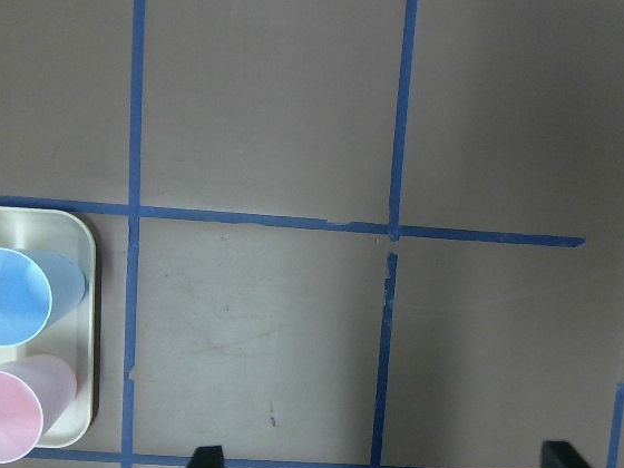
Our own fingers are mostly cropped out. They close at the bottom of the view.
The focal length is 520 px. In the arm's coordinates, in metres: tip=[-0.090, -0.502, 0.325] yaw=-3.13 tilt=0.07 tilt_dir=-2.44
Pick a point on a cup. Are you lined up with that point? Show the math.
Cup: at (26, 392)
Where the gripper would land: (336, 305)
Error right in the picture ≈ -0.261 m
Error up in the picture ≈ -0.058 m
Picture right, in the arm's axes = (cos(yaw), sin(yaw)) = (cos(-3.13), sin(-3.13)) = (-1.000, -0.012)
Picture up, in the arm's axes = (-sin(yaw), cos(yaw)) = (0.012, -1.000)
Move = error right * picture right + error up * picture up = -0.261 * (-1.000, -0.012) + (-0.058) * (0.012, -1.000) = (0.260, 0.061) m
Goal = tip + move = (-0.090, -0.502) + (0.260, 0.061) = (0.170, -0.441) m
Distance to move = sqrt(0.260^2 + 0.061^2) = 0.267 m
Lined up (within 0.02 m)? 0.267 >= 0.02, so no
